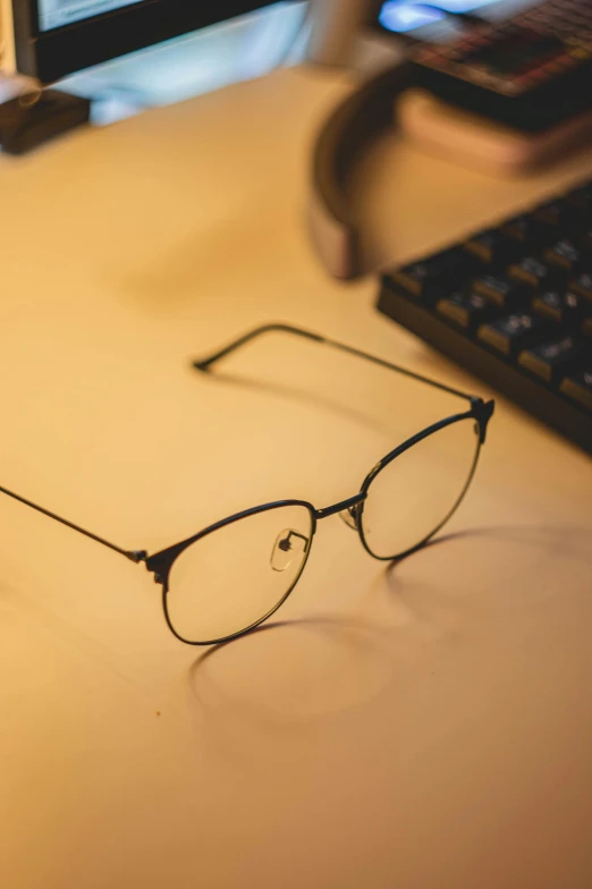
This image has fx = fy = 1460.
[request] Does the camera see the eyeglass rim near (315, 514) at a greater distance than the eyeglass temple arm near (324, 340)? (yes/no)
[reply] no
[request] what depth is the keyboard key near (434, 274) at
Answer in a sentence.
[reply] That's 21.9 inches.
[request] Is pixel (285, 576) farther from the camera than pixel (483, 259)? (yes/no)
[reply] no
[request] depth of pixel (186, 315)
Tell me briefly.
[reply] 22.4 inches, roughly.
[request] What's the depth to pixel (59, 398)? Tell me briefly.
[reply] 20.7 inches.
[request] Could you tell me how far apart the eyeglass temple arm near (324, 340) and the eyeglass rim near (315, 514) really are? Tell me briefly.
[reply] Roughly 4.0 inches in a straight line.
[request] Estimate the real-world distance between the keyboard key near (434, 274) and pixel (483, 259). Tell me briefly.
[reply] Best guess: 1.0 inches.
